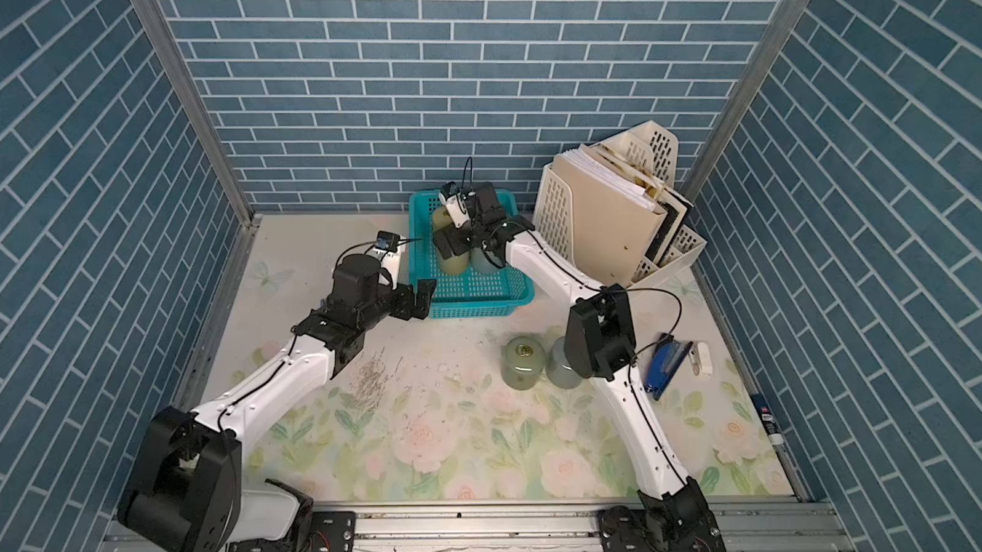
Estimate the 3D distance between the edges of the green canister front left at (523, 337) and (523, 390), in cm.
11.3
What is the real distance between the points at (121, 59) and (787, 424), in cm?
141.4
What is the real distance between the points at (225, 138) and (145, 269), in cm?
38.4
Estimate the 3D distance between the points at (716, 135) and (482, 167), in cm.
55.4
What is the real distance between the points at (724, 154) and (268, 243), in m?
1.155
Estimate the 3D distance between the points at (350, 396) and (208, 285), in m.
0.465
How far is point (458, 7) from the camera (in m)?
0.864
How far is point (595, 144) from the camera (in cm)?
99.7
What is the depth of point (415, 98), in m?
1.010
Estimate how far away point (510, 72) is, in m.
0.966
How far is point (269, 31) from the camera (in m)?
0.898
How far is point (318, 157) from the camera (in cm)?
113.5
